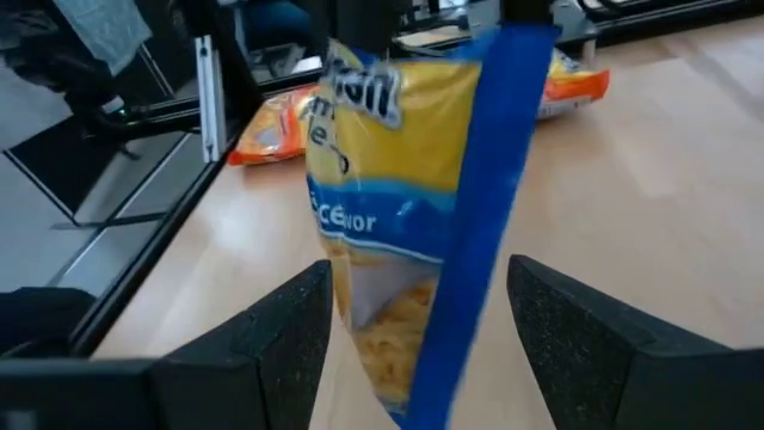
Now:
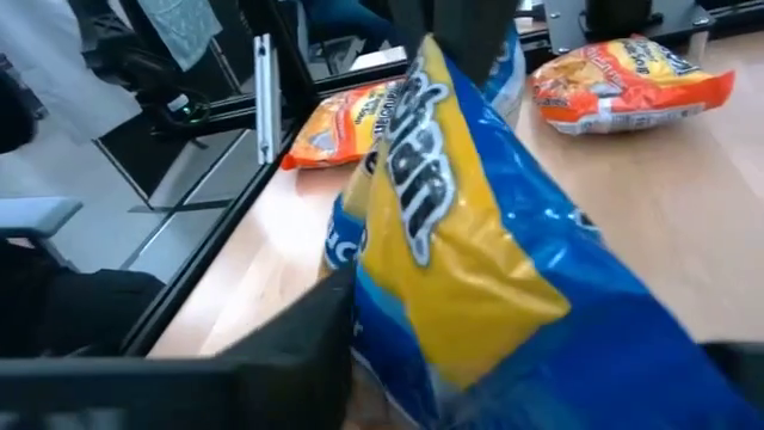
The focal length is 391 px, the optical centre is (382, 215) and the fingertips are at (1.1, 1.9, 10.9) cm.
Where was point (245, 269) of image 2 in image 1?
[189, 272]
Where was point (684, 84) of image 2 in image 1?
[573, 80]
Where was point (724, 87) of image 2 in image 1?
[603, 83]
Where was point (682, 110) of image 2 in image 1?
[573, 102]
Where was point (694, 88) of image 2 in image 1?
[581, 84]
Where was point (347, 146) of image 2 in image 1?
[293, 140]
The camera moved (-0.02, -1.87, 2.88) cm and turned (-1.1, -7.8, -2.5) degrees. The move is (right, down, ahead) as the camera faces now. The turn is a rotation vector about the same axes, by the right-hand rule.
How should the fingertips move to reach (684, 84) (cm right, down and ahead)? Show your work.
Match in image 1: (573, 80)
Lens distortion: small
Corrected for the turn = (573, 80) rotated by (1.1, 7.8, 2.5) degrees = (652, 70)
Disparity in x = 652 − 684 = -32 px
Pixels from centre = 652 − 382 = 270 px
Depth = (focal length × move right − pixels from centre × move ahead) / disparity = (391 × (-0.02) − 270 × 2.88) / (-32) = (-7.82 − 777.6) / (-32) = -785.42 / (-32) = 24.5 cm
Right of the camera ≈ 19.2 cm
Down from the camera ≈ -8.4 cm
Offset = (right, down, depth) − fingertips = (19.2, -8.4, 24.5) − (1.1, 1.9, 10.9) = (18.1, -10.3, 13.6) cm
Would closing now pinch that exact spot? no
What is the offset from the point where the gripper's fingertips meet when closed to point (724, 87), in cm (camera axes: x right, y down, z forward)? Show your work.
Match in image 1: (603, 83)
Lens distortion: small
Corrected for the turn = (603, 83) rotated by (1.1, 7.8, 2.5) degrees = (688, 74)
Disparity in x = 688 − 724 = -36 px
Pixels from centre = 688 − 382 = 306 px
Depth = (focal length × move right − pixels from centre × move ahead) / disparity = (391 × (-0.02) − 306 × 2.88) / (-36) = (-7.82 − 881.28) / (-36) = -889.1 / (-36) = 24.7 cm
Right of the camera ≈ 21.9 cm
Down from the camera ≈ -8.2 cm
Offset = (right, down, depth) − fingertips = (21.9, -8.2, 24.7) − (1.1, 1.9, 10.9) = (20.8, -10.1, 13.8) cm
Would closing now pinch that exact spot? no
